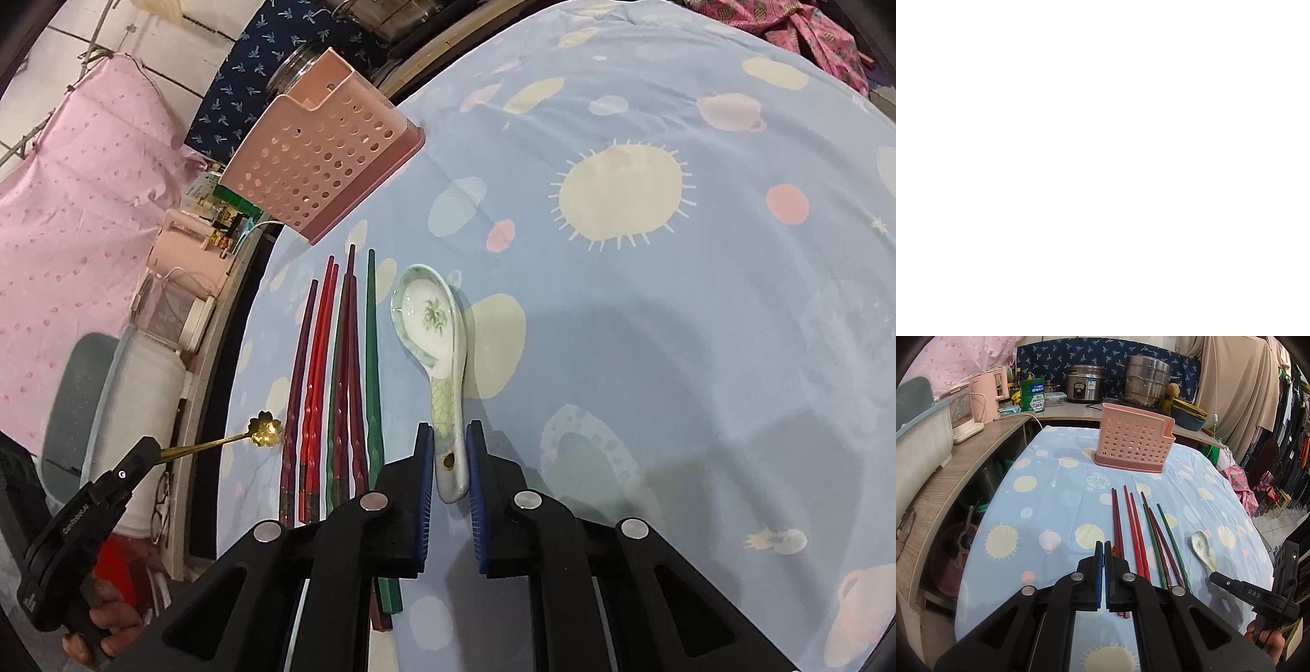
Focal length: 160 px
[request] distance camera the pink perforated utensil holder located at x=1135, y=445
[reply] The camera sees the pink perforated utensil holder located at x=1135, y=445 at a depth of 33.9 centimetres.
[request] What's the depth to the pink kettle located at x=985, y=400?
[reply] The pink kettle located at x=985, y=400 is at a depth of 40.8 centimetres.
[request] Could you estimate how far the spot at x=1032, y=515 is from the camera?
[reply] The estimated depth of the spot at x=1032, y=515 from the camera is 25.5 centimetres.
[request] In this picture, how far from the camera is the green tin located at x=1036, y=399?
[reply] The range from the camera to the green tin located at x=1036, y=399 is 57.7 centimetres.
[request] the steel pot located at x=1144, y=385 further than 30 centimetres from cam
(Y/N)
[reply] Y
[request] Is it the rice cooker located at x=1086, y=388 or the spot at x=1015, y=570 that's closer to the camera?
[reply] For the rice cooker located at x=1086, y=388 versus the spot at x=1015, y=570, closer to the camera is the spot at x=1015, y=570.
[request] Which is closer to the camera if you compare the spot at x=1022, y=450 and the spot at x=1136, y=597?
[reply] In the depth comparison of the spot at x=1022, y=450 and the spot at x=1136, y=597, the closer one is the spot at x=1136, y=597.
